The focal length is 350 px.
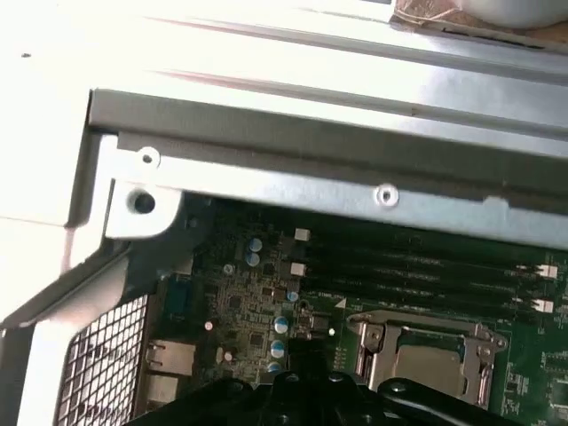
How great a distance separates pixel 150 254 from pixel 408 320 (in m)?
0.170

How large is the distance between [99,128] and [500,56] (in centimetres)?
28.0

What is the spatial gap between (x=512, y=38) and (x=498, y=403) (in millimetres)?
246

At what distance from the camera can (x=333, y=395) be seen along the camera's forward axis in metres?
0.104

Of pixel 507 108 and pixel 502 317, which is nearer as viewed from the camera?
pixel 502 317

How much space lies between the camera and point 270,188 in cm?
7.3

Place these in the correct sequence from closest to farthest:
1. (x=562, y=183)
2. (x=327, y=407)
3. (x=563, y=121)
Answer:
(x=562, y=183) < (x=327, y=407) < (x=563, y=121)

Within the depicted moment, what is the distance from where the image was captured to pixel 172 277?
8.36 inches

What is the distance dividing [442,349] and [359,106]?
16.8 cm

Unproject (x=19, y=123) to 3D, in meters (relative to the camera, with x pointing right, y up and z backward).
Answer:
(-0.055, 0.020, -0.073)

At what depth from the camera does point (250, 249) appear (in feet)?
0.714

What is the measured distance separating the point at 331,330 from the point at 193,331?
8.3 centimetres

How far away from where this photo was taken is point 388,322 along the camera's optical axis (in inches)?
8.57

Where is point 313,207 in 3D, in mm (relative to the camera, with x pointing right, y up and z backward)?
(7, 2, -73)

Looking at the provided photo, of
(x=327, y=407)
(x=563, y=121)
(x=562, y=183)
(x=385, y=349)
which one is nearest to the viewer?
(x=562, y=183)

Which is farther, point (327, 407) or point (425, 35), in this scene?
point (425, 35)

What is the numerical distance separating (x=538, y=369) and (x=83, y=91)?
279 mm

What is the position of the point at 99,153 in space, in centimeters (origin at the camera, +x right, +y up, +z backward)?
(-3.8, 1.3, -7.4)

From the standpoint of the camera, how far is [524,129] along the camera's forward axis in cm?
24.8

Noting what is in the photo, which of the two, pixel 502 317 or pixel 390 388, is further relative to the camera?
pixel 502 317

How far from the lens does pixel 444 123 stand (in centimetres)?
24.8

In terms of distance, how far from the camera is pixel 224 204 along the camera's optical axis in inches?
8.70

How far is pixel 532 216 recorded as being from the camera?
73 millimetres
